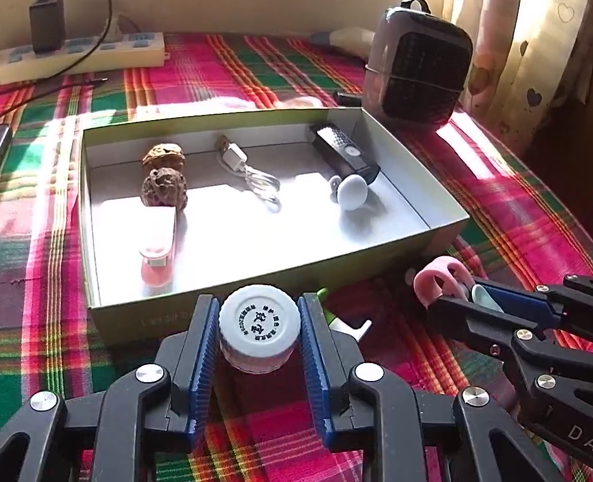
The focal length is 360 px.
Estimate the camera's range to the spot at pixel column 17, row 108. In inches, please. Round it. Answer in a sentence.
The distance from the camera to the spot at pixel column 17, row 108 is 10 inches.

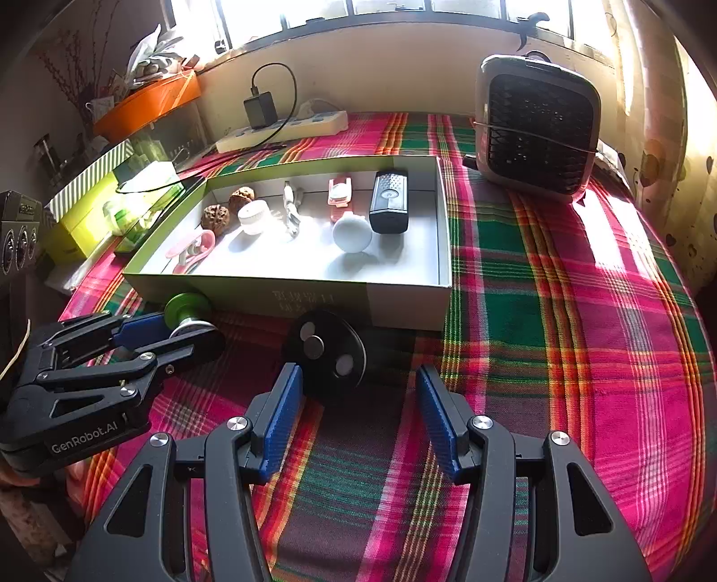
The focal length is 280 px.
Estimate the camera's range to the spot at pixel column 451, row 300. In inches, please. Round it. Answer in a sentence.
The distance from the camera to the spot at pixel column 451, row 300 is 6 inches.

